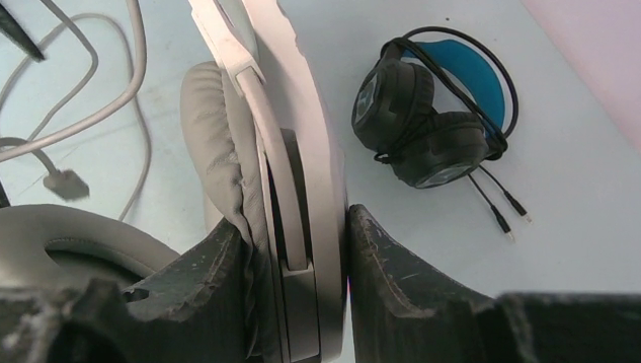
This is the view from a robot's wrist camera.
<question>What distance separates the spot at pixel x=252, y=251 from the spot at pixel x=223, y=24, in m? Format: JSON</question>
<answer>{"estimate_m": 0.06}</answer>
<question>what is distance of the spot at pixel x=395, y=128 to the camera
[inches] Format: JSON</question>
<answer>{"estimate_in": 17}</answer>
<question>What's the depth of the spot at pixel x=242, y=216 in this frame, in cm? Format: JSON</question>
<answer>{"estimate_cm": 12}</answer>
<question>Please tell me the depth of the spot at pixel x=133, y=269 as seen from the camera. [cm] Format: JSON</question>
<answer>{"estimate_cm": 20}</answer>
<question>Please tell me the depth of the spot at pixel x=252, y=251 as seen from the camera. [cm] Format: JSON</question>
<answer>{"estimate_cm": 10}</answer>
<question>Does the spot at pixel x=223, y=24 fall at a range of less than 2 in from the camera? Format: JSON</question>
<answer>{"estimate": false}</answer>
